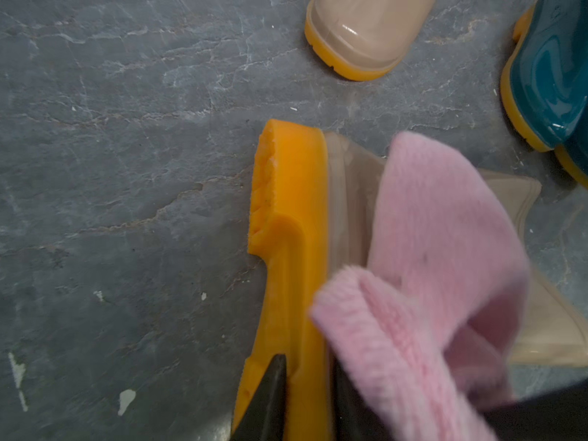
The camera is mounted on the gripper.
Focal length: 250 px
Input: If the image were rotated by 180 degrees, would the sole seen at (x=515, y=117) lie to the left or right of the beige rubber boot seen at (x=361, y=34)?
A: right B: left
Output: B
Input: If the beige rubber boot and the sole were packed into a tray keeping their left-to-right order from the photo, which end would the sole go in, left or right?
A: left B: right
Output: B
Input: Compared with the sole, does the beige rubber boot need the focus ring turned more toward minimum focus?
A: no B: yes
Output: B
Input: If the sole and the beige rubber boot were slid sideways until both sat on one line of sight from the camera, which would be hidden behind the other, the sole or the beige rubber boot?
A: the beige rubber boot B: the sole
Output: B
